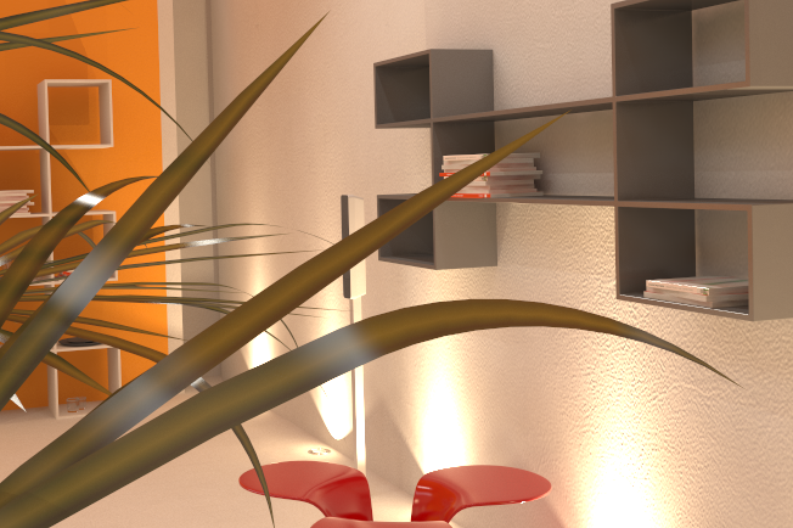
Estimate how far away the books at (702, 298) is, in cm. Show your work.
Endpoints: (643, 294), (747, 301)
Physical size ≈ 26.2 cm
Size in pixels = √((747 − 643)² + (301 − 294)²) = 104 px
Focal length ≈ 1080 px
Depth = focal length × physical size / size in pixels = 1080 × 26.2 / 104 = 272.1 cm
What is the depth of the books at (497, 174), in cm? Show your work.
Endpoints: (439, 173), (542, 173)
Physical size ≈ 35.1 cm
Size in pixels = 542 − 439 = 103 px
Depth = focal length × physical size / size in pixels = 1080 × 35.1 / 103 = 368.0 cm
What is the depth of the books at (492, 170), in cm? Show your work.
Endpoints: (442, 171), (542, 171)
Physical size ≈ 34.0 cm
Size in pixels = 542 − 442 = 100 px
Depth = focal length × physical size / size in pixels = 1080 × 34.0 / 100 = 367.2 cm
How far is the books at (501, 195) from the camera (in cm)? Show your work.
Endpoints: (451, 195), (539, 193)
Physical size ≈ 29.9 cm
Size in pixels = √((539 − 451)² + (195 − 193)²) = 88 px
Depth = focal length × physical size / size in pixels = 1080 × 29.9 / 88 = 367.0 cm
